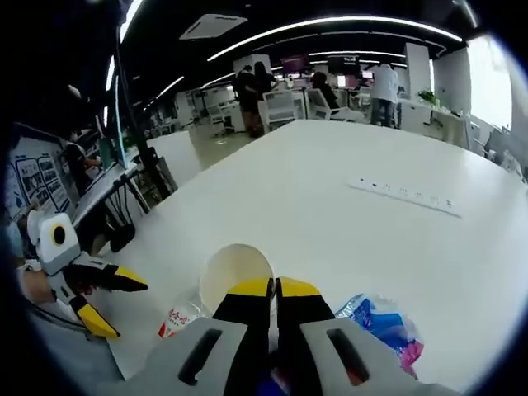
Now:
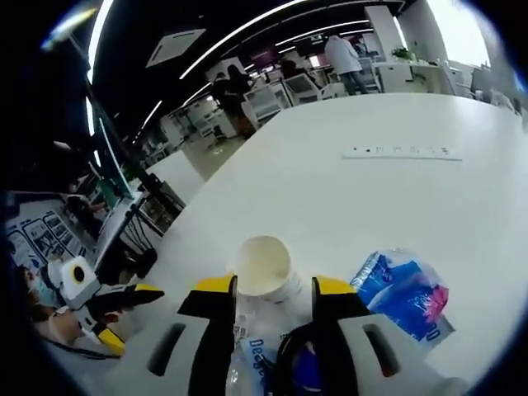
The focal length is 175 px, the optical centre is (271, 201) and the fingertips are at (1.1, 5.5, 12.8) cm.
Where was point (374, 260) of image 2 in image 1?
[357, 301]
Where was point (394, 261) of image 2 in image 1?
[378, 309]
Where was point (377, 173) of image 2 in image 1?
[377, 211]
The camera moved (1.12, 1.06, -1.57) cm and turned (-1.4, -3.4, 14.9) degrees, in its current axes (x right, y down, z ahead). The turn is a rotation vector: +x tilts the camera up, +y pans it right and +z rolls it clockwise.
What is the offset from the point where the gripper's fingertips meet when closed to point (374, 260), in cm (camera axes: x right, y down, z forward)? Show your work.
Match in image 1: (357, 301)
Lens distortion: too large to triangulate
Depth ≈ 15.8 cm
Right of the camera ≈ 11.0 cm
Down from the camera ≈ 6.4 cm
From the fingertips = (right, down, depth) - fingertips = (11.0, 6.4, 15.8) - (1.1, 5.5, 12.8) = (9.9, 0.9, 3.0) cm
Would the fingertips close on that exact spot? no
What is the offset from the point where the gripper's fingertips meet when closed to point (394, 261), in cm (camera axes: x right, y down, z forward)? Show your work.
Match in image 1: (378, 309)
Lens distortion: too large to triangulate
Depth ≈ 13.5 cm
Right of the camera ≈ 12.2 cm
Down from the camera ≈ 6.1 cm
From the fingertips = (right, down, depth) - fingertips = (12.2, 6.1, 13.5) - (1.1, 5.5, 12.8) = (11.1, 0.6, 0.7) cm
Would the fingertips close on that exact spot? no
